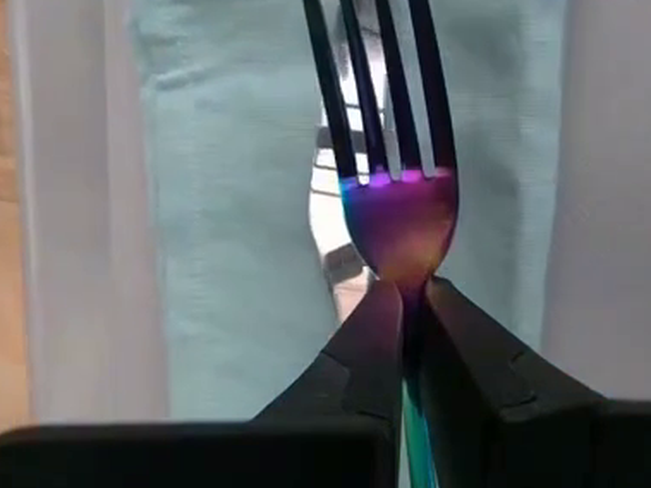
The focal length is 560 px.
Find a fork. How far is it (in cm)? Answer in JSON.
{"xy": [401, 207], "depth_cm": 10.6}
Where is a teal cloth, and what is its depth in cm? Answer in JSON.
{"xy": [229, 95], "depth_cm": 15.6}
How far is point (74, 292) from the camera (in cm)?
19.4
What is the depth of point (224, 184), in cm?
16.3
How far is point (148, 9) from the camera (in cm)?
16.3
